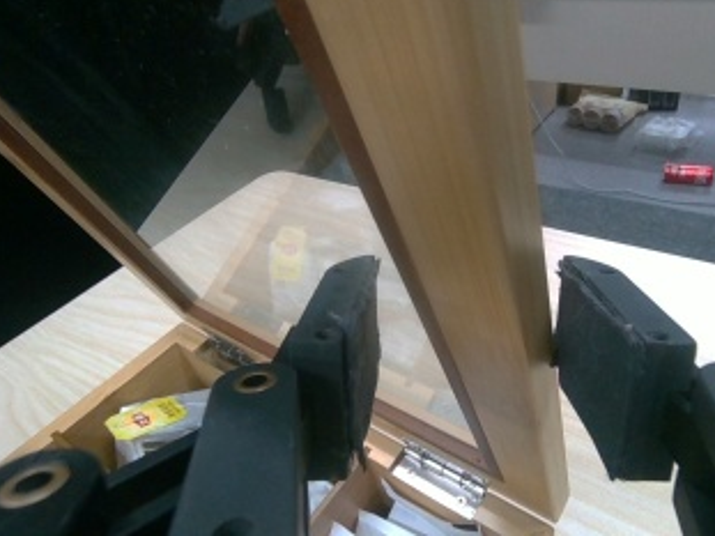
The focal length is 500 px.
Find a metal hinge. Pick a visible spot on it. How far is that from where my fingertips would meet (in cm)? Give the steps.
Where the fingertips would meet: pixel (461, 289), depth ≈ 11.2 cm
Metal hinge: pixel (454, 486), depth ≈ 19.6 cm
Forward = object depth - fingertip depth = 19.6 - 11.2 = 8.4 cm
Right of the fingertips ≈ 0.4 cm
Down from the fingertips ≈ 8.3 cm
Distance = √(forward² + right² + down²) = √(8.4² + 0.4² + 8.3²) = 11.8 cm
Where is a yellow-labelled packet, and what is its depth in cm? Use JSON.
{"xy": [157, 412], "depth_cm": 25.2}
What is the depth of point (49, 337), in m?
0.409
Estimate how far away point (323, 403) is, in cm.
7.4
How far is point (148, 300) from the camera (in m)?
0.428
